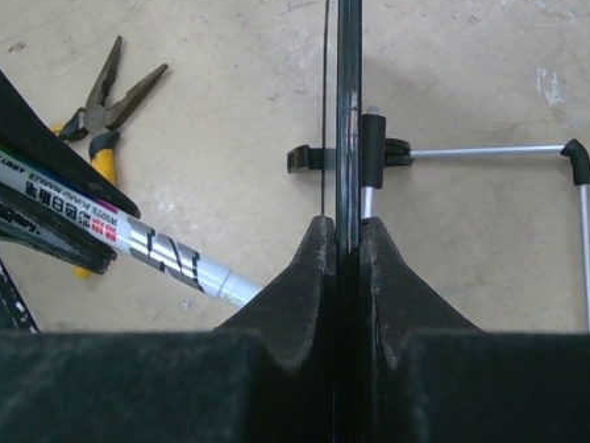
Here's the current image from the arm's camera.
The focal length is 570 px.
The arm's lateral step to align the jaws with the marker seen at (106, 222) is seventy millimetres to the left.
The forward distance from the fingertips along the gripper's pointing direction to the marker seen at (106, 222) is eighteen millimetres.
